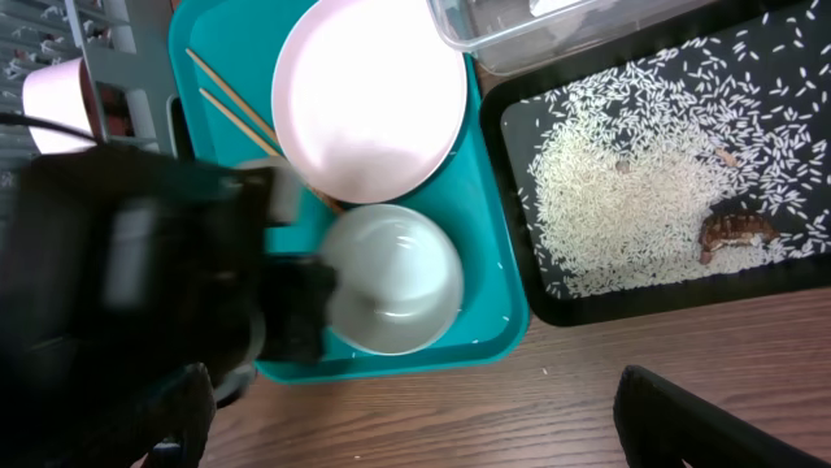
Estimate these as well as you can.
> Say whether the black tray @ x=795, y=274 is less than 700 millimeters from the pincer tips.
Yes
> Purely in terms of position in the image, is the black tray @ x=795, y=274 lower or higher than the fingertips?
Higher
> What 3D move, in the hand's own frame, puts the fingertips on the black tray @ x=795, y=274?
Right 255 millimeters, then down 70 millimeters, then forward 172 millimeters
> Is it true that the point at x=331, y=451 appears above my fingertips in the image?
No
